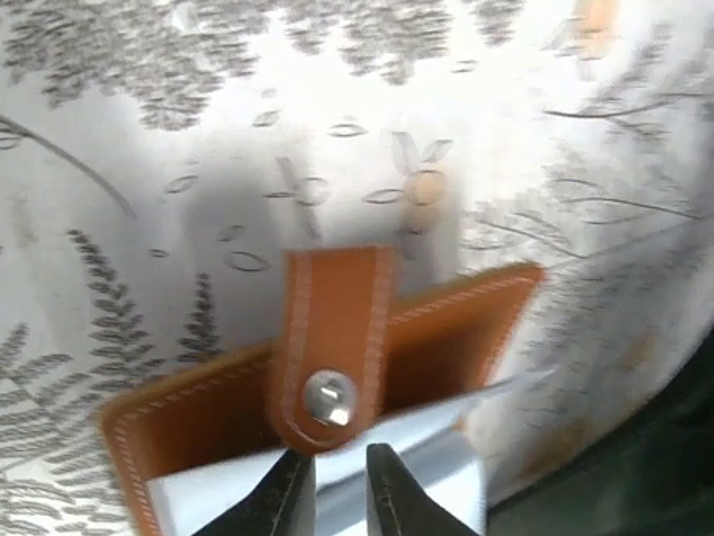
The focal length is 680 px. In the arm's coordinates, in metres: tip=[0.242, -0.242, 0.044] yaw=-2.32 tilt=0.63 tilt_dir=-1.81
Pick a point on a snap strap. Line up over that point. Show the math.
Snap strap: at (332, 348)
Going straight down, the gripper lands at: (277, 381)
Offset right in the image ≈ -0.003 m
Offset up in the image ≈ 0.026 m
Image right, in the arm's axes = (cos(yaw), sin(yaw)) = (cos(-2.32), sin(-2.32)) = (-0.681, -0.732)
Image up, in the arm's axes = (-sin(yaw), cos(yaw)) = (0.732, -0.681)
Move = offset right × image right + offset up × image up = -0.003 × (-0.681, -0.732) + 0.026 × (0.732, -0.681) = (0.021, -0.016) m
New position = tip + move = (0.242, -0.242) + (0.021, -0.016) = (0.263, -0.258) m
Length of the move = √(0.021² + (-0.016)²) = 0.026 m
Lined up to begin with (within 0.02 m)? 0.026 ≥ 0.02, so no
